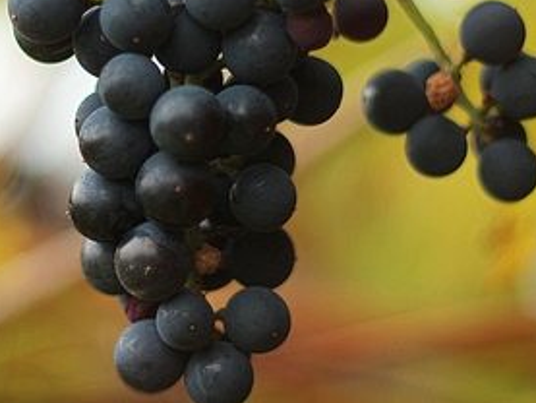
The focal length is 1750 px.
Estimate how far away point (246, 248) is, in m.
0.313
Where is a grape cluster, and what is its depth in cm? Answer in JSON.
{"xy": [211, 43], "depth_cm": 30.1}
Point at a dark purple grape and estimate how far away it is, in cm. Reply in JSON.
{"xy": [153, 262], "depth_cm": 29.3}
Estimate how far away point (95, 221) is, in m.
0.302
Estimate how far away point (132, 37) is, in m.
0.295
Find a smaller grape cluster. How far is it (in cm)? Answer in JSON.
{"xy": [478, 45], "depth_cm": 33.6}
